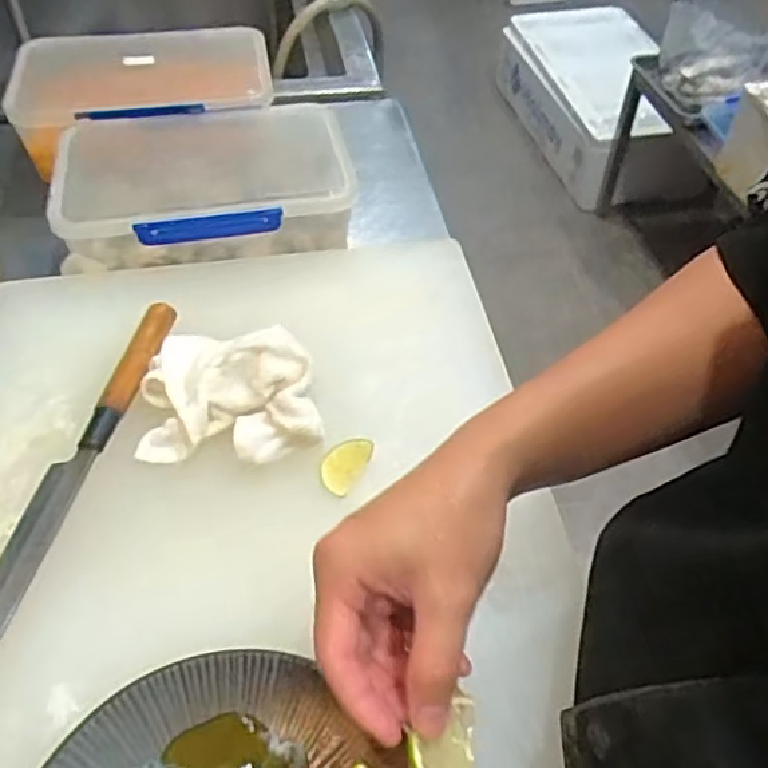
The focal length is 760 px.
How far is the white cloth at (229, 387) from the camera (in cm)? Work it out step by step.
Edge pixels: (141, 397), (311, 398)
True span ≈ 11.9 cm
Span in the image = √((311 − 141)² + (398 − 397)²) = 170 px
Distance = focal length × true span / span in the image = 760 × 11.9 / 170 = 53.2 cm
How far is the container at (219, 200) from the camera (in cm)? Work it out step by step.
Edge pixels: (47, 202), (354, 171)
True span ≈ 27.7 cm
Span in the image = √((354 − 47)² + (202 − 171)²) = 309 px
Distance = focal length × true span / span in the image = 760 × 27.7 / 309 = 68.1 cm
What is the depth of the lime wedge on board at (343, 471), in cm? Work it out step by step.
Edge pixels: (370, 440), (331, 494)
True span ≈ 4.4 cm
Span in the image = √((370 − 331)² + (494 − 440)²) = 67 px
Distance = focal length × true span / span in the image = 760 × 4.4 / 67 = 49.9 cm
